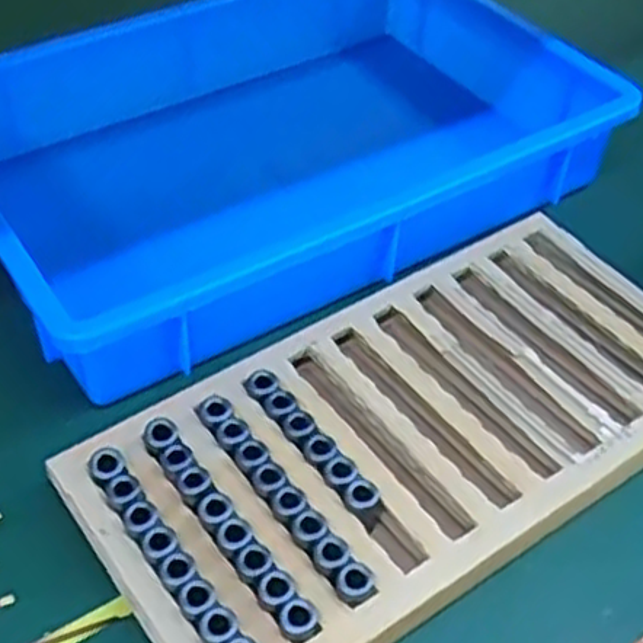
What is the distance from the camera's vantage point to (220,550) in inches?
17.66

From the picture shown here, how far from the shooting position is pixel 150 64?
704 millimetres

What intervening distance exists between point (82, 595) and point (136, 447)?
0.249 feet

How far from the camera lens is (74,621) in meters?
0.445

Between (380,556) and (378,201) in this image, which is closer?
(380,556)

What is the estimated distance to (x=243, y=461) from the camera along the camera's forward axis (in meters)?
0.479

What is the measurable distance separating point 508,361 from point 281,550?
0.179 meters

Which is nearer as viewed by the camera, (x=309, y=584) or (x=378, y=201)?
(x=309, y=584)

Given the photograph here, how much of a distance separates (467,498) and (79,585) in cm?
19.5

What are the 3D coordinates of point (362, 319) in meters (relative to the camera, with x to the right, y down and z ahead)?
(0.024, -0.001, 0.552)

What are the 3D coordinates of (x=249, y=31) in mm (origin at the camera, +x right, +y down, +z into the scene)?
(-56, -226, 732)

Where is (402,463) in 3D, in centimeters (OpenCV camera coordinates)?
(4.2, 7.5, 49.6)

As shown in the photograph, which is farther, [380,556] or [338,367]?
[338,367]

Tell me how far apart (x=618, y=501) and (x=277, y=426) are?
0.180 m

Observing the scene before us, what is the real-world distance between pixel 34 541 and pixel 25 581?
0.065 feet

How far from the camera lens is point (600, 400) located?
52.0cm

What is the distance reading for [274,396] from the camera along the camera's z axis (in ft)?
1.657

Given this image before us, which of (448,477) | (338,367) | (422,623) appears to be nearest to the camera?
(422,623)

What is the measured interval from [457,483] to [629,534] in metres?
0.089

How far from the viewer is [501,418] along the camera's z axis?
0.515 metres

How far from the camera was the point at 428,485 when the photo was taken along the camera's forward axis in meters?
0.485

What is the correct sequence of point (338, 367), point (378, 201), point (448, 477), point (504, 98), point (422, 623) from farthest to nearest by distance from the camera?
point (504, 98)
point (378, 201)
point (338, 367)
point (448, 477)
point (422, 623)

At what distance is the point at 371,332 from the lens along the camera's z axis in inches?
21.53
